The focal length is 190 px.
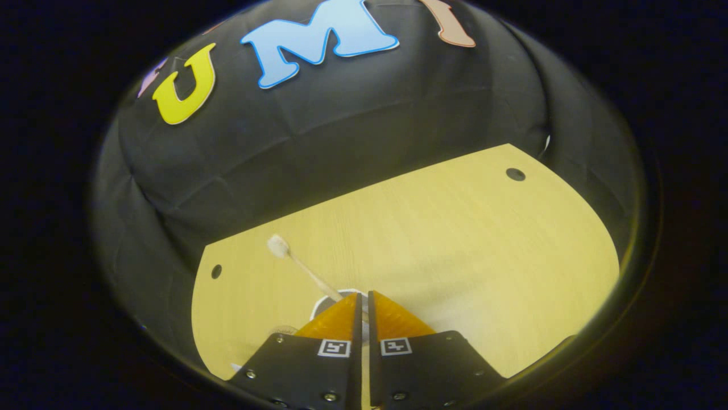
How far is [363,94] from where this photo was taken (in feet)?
1.100

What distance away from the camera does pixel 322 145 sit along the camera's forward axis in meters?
0.427

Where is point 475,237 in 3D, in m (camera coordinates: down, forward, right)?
(0.027, 0.260, 0.186)

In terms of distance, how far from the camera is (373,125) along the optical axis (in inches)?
15.59

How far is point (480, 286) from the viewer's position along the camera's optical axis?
0.206 meters

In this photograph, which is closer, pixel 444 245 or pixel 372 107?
pixel 444 245

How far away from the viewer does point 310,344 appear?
0.067 m

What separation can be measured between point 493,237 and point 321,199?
45.4cm

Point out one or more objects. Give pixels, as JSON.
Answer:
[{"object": "toothbrush", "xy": [301, 266]}]

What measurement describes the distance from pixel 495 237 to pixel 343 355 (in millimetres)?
295

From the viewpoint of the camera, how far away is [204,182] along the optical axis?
46.0 centimetres

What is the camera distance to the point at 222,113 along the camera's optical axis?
320 mm

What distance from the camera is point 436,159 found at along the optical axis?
0.481 meters

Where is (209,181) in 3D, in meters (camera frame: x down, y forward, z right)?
(-0.156, 0.459, -0.502)

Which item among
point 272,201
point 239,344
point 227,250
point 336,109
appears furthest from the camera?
point 272,201

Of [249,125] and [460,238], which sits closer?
[460,238]

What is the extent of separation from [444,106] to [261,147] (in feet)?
1.627

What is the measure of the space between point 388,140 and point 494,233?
344 millimetres
